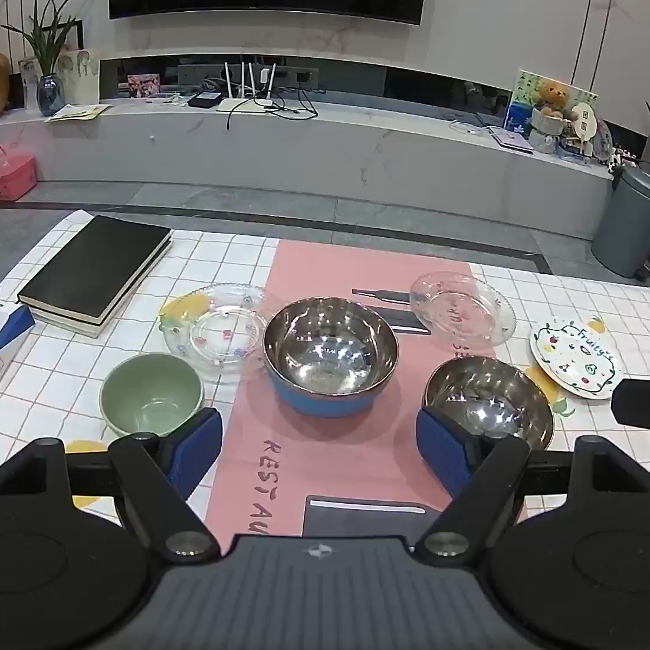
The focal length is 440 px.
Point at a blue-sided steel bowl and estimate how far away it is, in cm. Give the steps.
Position in the image: (330, 354)
Endpoints: (265, 357), (397, 357)
Size in the image = 397 - 265 = 132 px
Physical size: about 12.4 cm
Distance = focal length * physical size / size in the image = 440 * 12.4 / 132 = 41.3 cm
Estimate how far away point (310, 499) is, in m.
0.36
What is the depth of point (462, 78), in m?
1.52
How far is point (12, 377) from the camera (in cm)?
41.7
